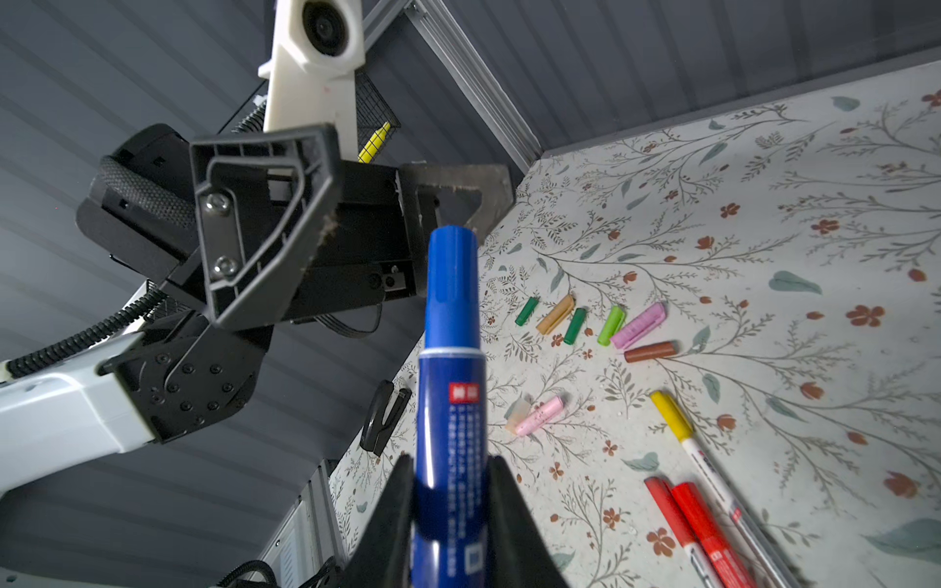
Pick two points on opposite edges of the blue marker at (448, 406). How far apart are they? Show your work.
Actual span ≈ 1.6 cm
Opposite edges: (418, 406), (485, 408)
Apparent span = √((485 − 418)² + (408 − 406)²) = 67 px
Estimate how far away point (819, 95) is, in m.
0.330
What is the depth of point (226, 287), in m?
0.114
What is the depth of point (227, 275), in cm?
11.6
